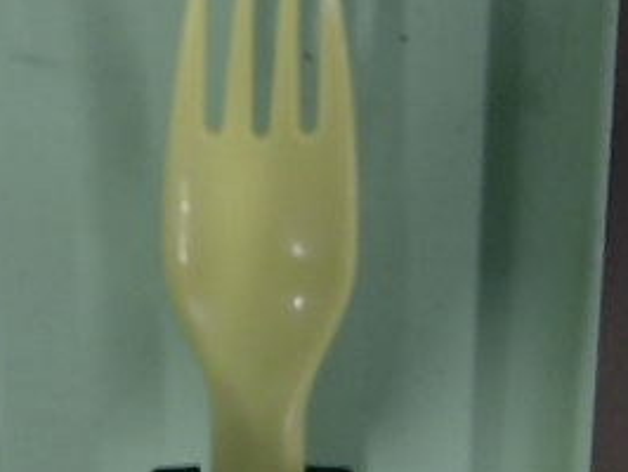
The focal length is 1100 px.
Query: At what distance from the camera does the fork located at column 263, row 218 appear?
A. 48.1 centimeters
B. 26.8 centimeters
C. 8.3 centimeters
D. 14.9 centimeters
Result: D. 14.9 centimeters
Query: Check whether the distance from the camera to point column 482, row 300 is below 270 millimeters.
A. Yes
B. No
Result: A. Yes
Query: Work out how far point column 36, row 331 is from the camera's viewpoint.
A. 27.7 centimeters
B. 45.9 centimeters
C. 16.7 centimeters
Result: C. 16.7 centimeters
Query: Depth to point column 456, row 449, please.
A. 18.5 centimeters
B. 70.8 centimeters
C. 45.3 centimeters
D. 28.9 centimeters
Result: A. 18.5 centimeters
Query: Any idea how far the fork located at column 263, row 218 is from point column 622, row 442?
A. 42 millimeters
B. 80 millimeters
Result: B. 80 millimeters
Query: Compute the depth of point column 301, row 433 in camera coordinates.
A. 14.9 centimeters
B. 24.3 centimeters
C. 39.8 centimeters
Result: A. 14.9 centimeters
